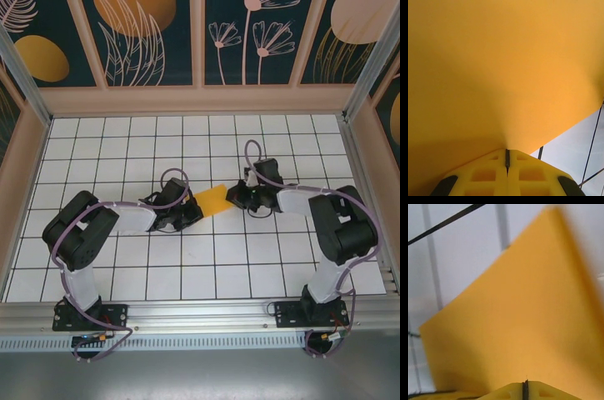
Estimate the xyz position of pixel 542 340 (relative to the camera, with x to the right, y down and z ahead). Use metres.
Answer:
(0.019, 0.020, 0.127)

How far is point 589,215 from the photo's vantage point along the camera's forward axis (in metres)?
0.10

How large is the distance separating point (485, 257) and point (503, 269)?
19mm

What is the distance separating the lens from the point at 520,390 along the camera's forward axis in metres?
0.08

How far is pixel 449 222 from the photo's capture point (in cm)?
18.4

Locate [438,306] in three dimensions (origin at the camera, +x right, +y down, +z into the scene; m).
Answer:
(-0.060, 0.004, 0.223)

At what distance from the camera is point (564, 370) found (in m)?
0.12

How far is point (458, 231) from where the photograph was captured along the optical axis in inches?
6.92

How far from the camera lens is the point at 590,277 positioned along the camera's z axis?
3.92 inches

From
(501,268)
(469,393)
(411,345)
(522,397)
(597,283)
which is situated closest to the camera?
(522,397)

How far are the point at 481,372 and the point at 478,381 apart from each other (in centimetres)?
1.0

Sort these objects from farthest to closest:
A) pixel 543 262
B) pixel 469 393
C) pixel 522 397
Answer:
pixel 469 393 → pixel 543 262 → pixel 522 397

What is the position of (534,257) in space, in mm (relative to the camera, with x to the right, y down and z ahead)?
(14, -22, 123)

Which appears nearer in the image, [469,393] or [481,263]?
[481,263]

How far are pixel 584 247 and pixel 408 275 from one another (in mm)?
219

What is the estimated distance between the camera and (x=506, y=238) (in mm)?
137

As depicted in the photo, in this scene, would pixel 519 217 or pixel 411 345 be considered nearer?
pixel 519 217

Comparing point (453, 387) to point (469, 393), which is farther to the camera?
point (453, 387)

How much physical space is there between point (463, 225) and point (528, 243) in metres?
0.07

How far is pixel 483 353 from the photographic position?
0.18 meters

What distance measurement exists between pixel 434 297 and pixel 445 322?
0.090 feet

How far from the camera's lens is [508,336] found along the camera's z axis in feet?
0.49

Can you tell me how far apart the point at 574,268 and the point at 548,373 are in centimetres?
5.8
